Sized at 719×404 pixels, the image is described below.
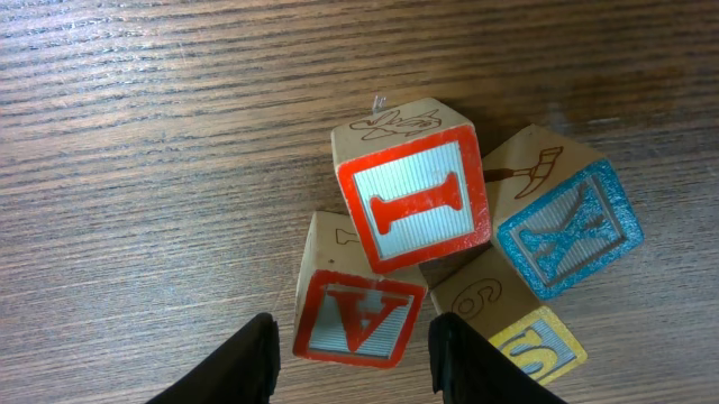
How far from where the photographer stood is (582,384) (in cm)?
16.0

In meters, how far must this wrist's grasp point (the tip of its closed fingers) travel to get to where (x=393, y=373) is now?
0.064

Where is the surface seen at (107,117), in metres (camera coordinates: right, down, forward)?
(-0.067, -0.023, 0.095)

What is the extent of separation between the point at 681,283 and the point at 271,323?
154 millimetres

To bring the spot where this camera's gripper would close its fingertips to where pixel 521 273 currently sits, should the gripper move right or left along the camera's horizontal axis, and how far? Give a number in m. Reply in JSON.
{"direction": "right", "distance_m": 0.041}

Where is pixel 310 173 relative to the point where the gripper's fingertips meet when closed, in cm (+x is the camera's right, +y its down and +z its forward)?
(-1.4, -4.2, 1.2)

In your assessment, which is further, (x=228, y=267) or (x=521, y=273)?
(x=228, y=267)

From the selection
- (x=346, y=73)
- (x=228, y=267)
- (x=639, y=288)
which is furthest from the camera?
(x=639, y=288)

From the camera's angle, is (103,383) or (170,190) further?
(103,383)

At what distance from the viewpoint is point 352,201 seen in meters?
0.078

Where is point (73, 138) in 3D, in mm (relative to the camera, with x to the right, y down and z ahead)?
(-77, -17, 97)

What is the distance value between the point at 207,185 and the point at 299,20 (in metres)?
0.052

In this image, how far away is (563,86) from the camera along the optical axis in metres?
0.103

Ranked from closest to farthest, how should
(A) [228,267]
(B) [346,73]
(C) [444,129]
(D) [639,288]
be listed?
1. (C) [444,129]
2. (B) [346,73]
3. (A) [228,267]
4. (D) [639,288]

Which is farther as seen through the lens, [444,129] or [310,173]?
[310,173]

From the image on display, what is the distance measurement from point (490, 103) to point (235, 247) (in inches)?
3.46

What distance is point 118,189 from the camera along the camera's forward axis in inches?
4.08

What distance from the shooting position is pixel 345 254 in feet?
0.310

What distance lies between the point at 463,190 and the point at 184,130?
0.074 m

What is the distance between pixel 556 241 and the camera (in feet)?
0.288

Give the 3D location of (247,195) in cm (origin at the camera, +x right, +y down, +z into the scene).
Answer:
(-3.3, -0.2, 10.8)

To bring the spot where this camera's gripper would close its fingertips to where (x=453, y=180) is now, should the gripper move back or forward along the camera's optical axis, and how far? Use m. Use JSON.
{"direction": "back", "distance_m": 0.017}

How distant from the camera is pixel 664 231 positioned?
128 mm

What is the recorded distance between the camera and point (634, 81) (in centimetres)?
10.4

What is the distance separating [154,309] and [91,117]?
0.065 metres

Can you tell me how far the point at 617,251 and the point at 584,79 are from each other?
49 millimetres

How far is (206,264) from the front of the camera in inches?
4.59
